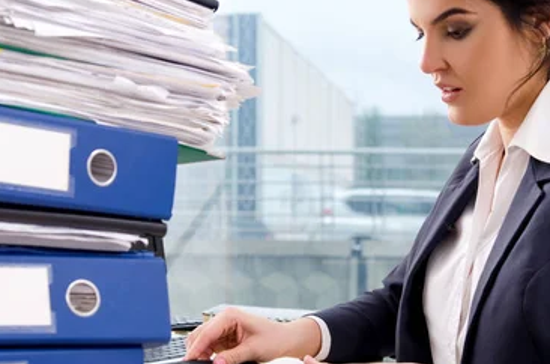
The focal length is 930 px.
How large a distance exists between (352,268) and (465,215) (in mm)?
1517

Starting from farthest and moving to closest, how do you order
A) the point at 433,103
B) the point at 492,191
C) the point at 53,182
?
the point at 433,103, the point at 492,191, the point at 53,182

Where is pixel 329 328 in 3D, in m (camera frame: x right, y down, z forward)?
(0.08, 0.22, 1.39)

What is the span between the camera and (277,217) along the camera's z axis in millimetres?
3038

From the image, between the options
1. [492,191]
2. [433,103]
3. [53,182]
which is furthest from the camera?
[433,103]

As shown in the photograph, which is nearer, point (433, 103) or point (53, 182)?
point (53, 182)

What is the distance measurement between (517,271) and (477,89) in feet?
1.02

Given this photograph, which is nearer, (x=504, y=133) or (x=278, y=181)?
(x=504, y=133)

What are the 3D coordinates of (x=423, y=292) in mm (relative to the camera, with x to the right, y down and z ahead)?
(238, 177, 1489)

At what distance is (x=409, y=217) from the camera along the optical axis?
2.96 metres

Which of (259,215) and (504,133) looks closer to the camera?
(504,133)

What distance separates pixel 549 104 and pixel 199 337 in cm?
59

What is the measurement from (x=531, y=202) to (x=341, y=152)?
68.6 inches

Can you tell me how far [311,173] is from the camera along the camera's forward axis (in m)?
3.00

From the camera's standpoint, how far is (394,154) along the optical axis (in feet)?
9.63

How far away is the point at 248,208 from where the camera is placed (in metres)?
3.06

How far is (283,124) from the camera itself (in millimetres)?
3034

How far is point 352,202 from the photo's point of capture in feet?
9.78

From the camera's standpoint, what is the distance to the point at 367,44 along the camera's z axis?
2928mm

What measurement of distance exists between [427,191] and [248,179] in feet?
1.91

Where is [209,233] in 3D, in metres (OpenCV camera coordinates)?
(-0.22, 0.17, 3.11)

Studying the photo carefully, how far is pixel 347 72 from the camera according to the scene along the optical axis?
2936mm

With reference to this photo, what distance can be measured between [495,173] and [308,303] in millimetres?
1591
